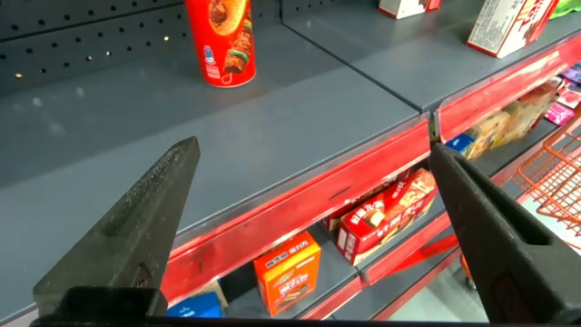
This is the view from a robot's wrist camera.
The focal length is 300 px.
Operator: Measure the surface at (339, 62) to the red chip can at (221, 41), straight line.
Robot: The red chip can at (221, 41) lies at a distance from the surface at (339, 62) of about 16 cm.
Operator: From this vantage point, how far off is the red chip can at (221, 41)?
Robot: In this image, the depth of the red chip can at (221, 41) is roughly 31 cm.
Operator: Is it the grey shelf at (300, 118) or the orange box at (290, 272) that's farther from the camera?
Robot: Checking the grey shelf at (300, 118) against the orange box at (290, 272), the farther from the camera turns out to be the orange box.
Operator: depth from camera for the surface at (339, 62)
Robot: The surface at (339, 62) appears at a camera distance of 40 cm.
Operator: Could you estimate how far the surface at (338, 247) is from the camera?
Robot: From the look of it, the surface at (338, 247) is 67 cm from the camera.
Operator: The surface at (175, 99) and the surface at (342, 153): which of them is farther from the lens?
Robot: Of the surface at (175, 99) and the surface at (342, 153), the one sitting further away is the surface at (175, 99).
Operator: Camera-to-surface at (227, 48) range?
Robot: The range from the camera to the surface at (227, 48) is 32 cm.
Operator: Is the surface at (483, 47) nearer the camera than the surface at (22, 224), or is it the reverse?
Robot: In the depth comparison of the surface at (483, 47) and the surface at (22, 224), the closer one is the surface at (22, 224).
